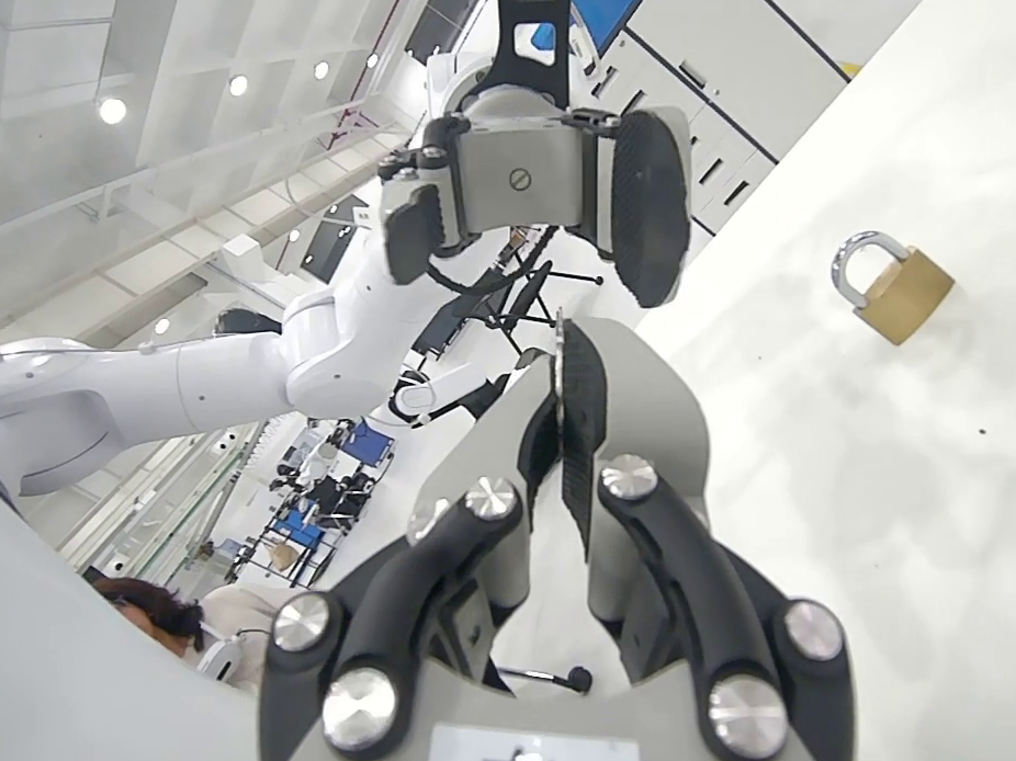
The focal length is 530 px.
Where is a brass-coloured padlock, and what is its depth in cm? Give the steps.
Location: (899, 290)
Endpoints: (855, 315), (913, 248)
Apparent size = sqrt((913 - 855)**2 + (315 - 248)**2) = 89 px
Actual size ~ 4.3 cm
Depth = focal length * actual size / apparent size = 530 * 4.3 / 89 = 25.6 cm
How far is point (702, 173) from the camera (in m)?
2.19
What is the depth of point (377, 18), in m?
5.67
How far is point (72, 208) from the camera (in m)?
3.70
